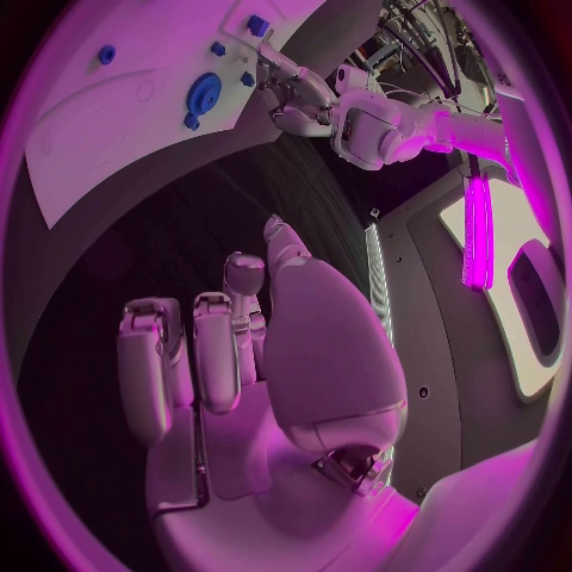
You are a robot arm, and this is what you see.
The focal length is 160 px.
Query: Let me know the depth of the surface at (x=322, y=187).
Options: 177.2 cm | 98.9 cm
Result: 177.2 cm
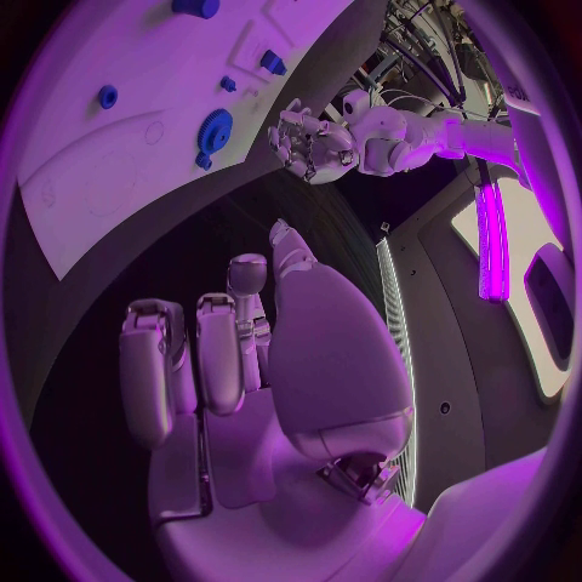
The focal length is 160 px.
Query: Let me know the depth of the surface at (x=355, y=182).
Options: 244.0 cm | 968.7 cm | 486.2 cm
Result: 244.0 cm
